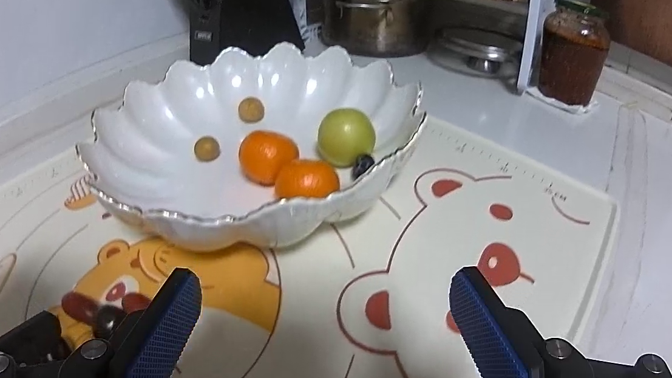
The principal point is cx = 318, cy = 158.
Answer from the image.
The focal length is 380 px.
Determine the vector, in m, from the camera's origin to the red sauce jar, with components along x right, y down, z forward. (0.326, -0.175, 0.387)
